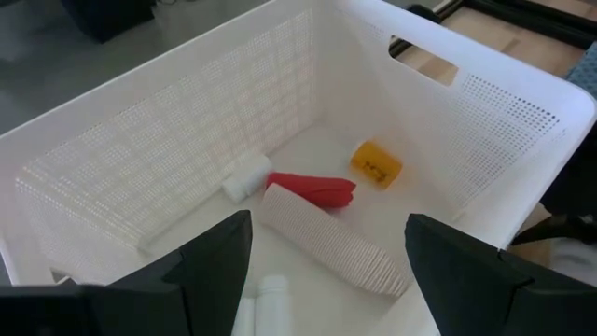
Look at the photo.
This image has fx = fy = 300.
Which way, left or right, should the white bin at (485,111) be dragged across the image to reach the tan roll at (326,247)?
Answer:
left
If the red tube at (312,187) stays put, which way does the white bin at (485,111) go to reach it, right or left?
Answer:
left
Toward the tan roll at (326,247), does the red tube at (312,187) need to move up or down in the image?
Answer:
down
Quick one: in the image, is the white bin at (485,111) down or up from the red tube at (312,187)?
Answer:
up
